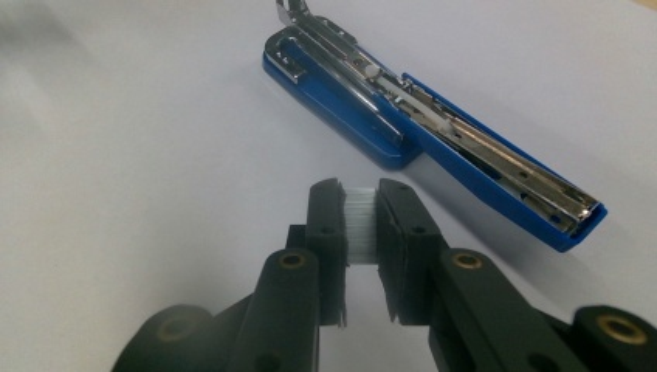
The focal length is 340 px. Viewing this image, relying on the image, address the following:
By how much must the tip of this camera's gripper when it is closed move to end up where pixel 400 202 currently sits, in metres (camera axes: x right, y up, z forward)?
(0.010, 0.002, -0.027)

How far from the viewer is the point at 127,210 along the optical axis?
193 millimetres

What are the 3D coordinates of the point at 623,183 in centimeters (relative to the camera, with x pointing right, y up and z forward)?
(15.5, 0.1, 17.5)

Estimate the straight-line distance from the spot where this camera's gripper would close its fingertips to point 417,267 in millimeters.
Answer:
43

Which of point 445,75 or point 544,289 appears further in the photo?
point 445,75

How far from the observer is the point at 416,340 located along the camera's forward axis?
0.148 m

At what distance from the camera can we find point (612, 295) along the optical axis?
5.88 inches

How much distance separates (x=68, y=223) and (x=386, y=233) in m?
0.195

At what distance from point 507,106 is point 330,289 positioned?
0.187m

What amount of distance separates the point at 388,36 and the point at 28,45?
296 millimetres

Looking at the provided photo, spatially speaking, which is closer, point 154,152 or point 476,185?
point 476,185

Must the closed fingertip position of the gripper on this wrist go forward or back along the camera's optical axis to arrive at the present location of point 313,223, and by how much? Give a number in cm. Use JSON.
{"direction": "back", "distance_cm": 3.4}

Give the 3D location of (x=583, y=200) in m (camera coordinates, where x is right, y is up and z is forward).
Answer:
(0.099, -0.006, 0.130)

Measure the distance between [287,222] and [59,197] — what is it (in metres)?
0.142

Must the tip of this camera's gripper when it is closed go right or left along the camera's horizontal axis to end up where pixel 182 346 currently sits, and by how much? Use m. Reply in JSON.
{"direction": "left", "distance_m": 0.031}

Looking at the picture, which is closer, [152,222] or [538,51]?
[152,222]

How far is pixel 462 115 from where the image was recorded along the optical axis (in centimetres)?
16.5

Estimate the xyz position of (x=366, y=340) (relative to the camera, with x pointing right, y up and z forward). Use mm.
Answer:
(17, -69, 150)

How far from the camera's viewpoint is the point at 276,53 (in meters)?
0.225

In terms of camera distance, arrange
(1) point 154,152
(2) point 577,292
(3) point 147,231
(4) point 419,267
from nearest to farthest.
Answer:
(4) point 419,267 → (2) point 577,292 → (3) point 147,231 → (1) point 154,152

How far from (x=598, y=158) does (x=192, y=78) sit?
26.2cm

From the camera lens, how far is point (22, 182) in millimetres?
208

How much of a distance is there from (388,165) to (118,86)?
8.13 inches

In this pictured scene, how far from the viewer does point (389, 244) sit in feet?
0.269

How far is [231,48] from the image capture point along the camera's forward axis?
0.256 meters

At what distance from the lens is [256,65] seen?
9.60 inches

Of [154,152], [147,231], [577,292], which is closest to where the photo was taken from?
[577,292]
